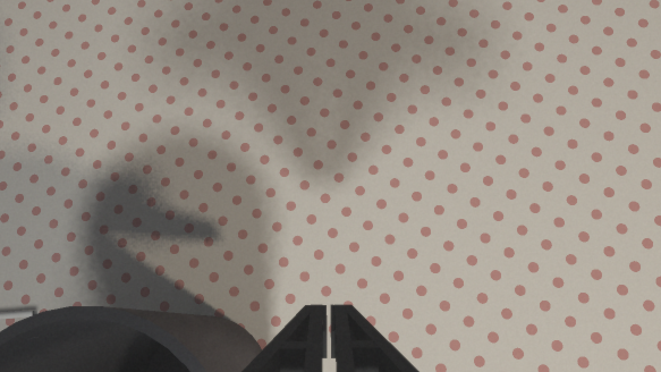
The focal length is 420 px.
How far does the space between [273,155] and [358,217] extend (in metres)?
0.048

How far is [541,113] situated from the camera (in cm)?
19.1

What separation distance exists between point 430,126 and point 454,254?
0.190 ft

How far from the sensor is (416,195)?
188mm

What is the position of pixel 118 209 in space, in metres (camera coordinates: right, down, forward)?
(-0.098, 0.011, 0.196)

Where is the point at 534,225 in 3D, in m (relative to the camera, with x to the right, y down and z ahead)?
(0.087, 0.017, 0.182)

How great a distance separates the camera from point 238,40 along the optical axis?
0.682 ft

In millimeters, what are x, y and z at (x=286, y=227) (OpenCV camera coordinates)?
(-20, 18, 189)

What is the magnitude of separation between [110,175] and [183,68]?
0.062 metres

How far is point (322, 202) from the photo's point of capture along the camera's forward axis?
0.624 ft

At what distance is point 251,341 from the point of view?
0.169 m

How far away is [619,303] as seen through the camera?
0.174 m

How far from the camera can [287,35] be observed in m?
0.206

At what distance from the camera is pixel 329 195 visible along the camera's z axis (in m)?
0.190

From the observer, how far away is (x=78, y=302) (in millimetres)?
189

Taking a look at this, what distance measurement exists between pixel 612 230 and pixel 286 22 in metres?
0.174

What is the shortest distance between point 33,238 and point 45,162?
3.6 cm

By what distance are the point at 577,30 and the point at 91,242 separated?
0.801 feet
